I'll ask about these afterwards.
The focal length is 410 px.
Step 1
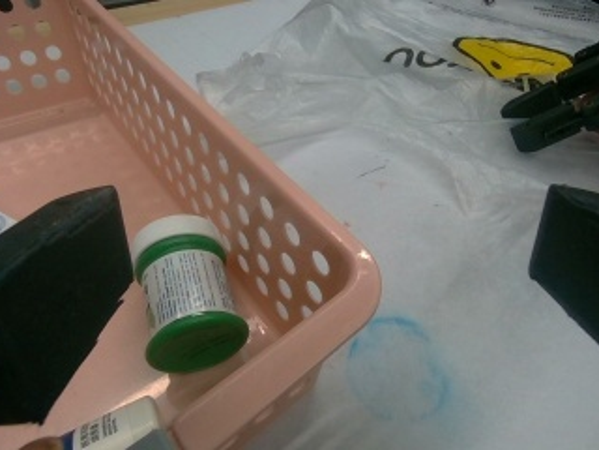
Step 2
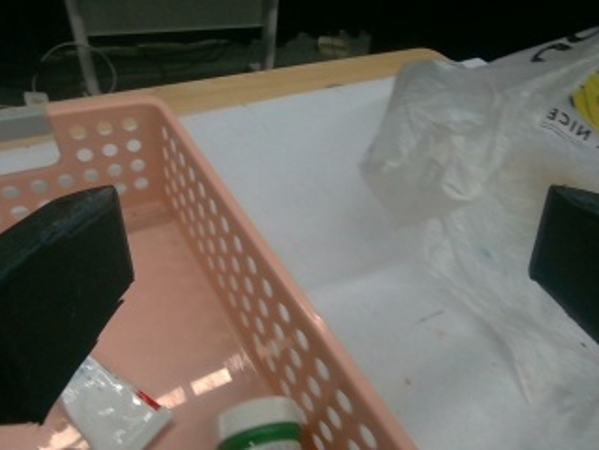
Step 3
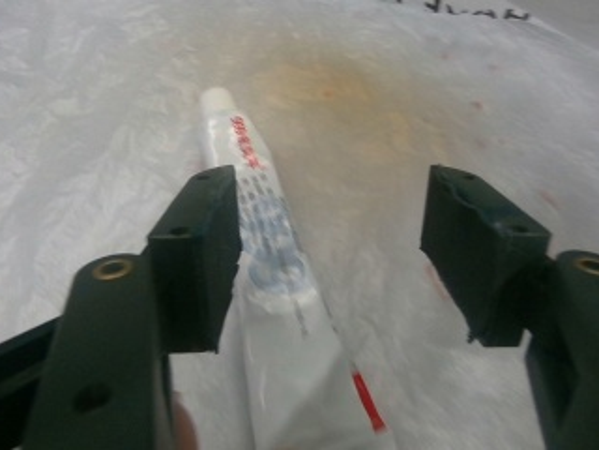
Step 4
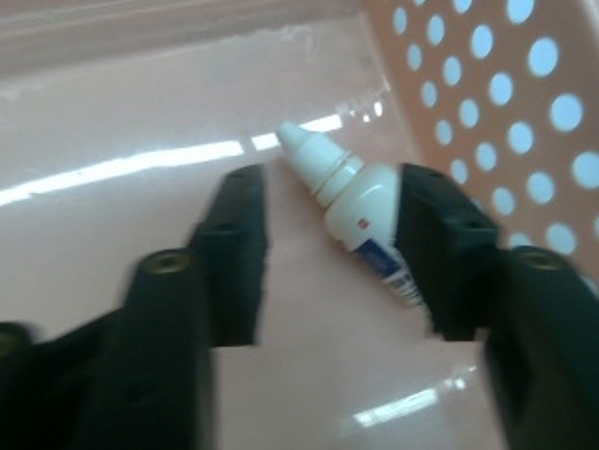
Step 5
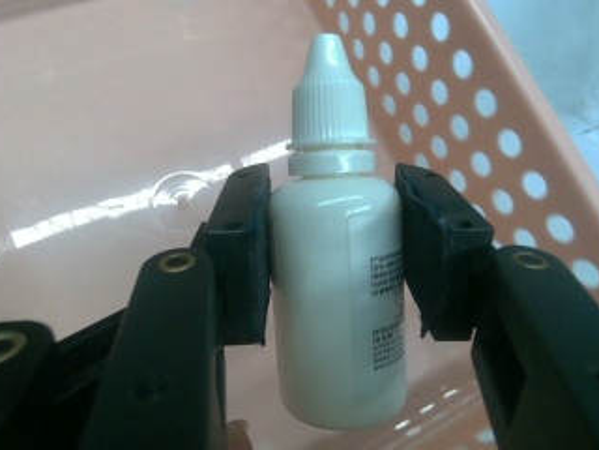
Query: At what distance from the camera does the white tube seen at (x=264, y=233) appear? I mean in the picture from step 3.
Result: 121 millimeters.
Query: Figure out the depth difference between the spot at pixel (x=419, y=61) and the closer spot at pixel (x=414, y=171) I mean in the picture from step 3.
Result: 43 millimeters.
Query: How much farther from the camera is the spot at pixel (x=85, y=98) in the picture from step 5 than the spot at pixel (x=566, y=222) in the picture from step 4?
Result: 77 millimeters.
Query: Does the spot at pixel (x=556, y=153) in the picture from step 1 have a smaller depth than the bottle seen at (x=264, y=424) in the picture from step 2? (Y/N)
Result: N.
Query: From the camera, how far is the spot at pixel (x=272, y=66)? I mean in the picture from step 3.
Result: 190 millimeters.
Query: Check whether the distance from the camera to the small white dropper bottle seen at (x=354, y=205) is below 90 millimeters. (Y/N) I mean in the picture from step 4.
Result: N.
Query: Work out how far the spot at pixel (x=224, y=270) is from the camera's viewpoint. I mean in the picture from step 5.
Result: 82 millimeters.
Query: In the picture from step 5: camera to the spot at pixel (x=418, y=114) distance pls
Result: 160 millimeters.
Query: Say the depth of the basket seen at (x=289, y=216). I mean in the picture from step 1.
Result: 135 millimeters.
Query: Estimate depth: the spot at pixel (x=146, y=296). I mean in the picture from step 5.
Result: 69 millimeters.
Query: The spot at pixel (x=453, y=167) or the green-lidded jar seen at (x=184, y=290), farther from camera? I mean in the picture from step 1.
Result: The spot at pixel (x=453, y=167).
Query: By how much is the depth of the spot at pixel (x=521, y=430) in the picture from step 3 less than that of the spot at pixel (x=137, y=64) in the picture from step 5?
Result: 80 millimeters.
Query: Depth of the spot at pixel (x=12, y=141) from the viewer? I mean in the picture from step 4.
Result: 142 millimeters.
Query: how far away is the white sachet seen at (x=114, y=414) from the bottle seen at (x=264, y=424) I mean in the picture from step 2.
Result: 83 millimeters.
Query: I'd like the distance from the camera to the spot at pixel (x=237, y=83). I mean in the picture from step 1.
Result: 331 millimeters.
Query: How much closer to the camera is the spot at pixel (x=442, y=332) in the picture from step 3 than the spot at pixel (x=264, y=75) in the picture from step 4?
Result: 35 millimeters.
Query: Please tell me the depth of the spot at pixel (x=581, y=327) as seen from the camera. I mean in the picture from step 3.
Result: 59 millimeters.
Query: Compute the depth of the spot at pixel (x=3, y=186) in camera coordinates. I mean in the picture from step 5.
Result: 169 millimeters.
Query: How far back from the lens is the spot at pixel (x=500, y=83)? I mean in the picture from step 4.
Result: 113 millimeters.
